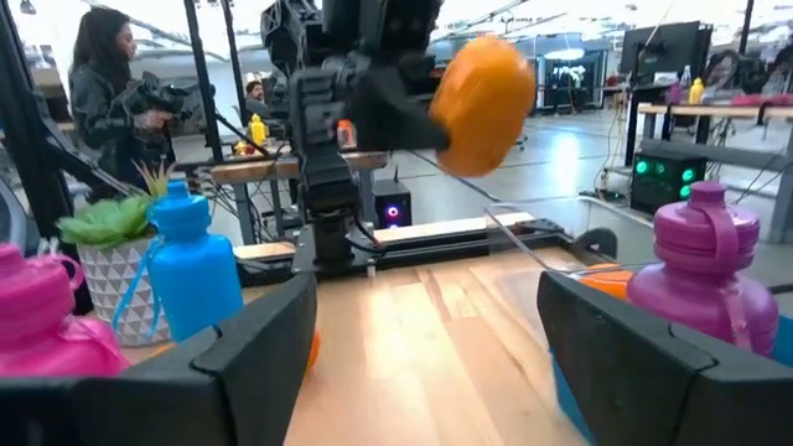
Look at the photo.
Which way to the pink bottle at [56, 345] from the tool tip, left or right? left
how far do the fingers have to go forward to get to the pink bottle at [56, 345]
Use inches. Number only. 3.4
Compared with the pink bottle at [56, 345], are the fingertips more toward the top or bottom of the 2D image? top
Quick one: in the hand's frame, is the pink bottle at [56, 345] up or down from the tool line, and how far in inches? down by 3.5
